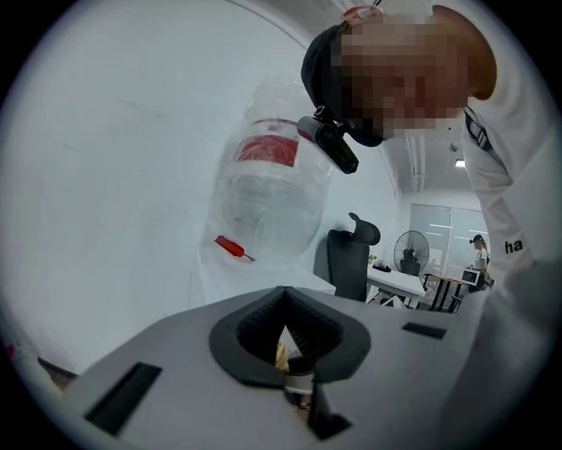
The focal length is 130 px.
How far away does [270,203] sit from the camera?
0.215 m

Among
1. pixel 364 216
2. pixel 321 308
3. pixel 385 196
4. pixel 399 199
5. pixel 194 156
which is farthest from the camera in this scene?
pixel 399 199

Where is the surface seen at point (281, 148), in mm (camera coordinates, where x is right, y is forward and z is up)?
(1, 210, 132)

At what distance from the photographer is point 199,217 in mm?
330

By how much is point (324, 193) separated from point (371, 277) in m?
0.910

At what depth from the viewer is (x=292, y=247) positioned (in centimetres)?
25.6

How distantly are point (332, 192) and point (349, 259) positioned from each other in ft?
1.309

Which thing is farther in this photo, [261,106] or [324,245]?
[324,245]

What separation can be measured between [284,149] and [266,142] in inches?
1.34

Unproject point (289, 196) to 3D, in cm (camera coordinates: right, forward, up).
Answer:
(1.4, 22.3, 4.9)

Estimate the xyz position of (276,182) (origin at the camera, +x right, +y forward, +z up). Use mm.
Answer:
(-7, 213, 69)

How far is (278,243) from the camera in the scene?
236 millimetres

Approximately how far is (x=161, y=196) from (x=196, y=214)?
4.11 inches

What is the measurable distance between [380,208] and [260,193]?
5.945 ft

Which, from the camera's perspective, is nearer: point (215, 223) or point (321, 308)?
point (321, 308)

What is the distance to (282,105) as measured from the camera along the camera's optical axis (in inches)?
8.19

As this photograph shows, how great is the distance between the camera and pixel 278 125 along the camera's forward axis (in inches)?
8.31

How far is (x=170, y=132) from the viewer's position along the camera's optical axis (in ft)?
0.837

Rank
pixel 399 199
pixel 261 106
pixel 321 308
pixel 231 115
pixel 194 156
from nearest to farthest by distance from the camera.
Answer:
pixel 321 308, pixel 261 106, pixel 194 156, pixel 231 115, pixel 399 199

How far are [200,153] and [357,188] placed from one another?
105.7 centimetres

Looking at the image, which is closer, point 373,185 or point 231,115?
point 231,115

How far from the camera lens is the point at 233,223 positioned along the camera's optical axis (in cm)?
21.3

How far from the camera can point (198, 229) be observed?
33.1 cm
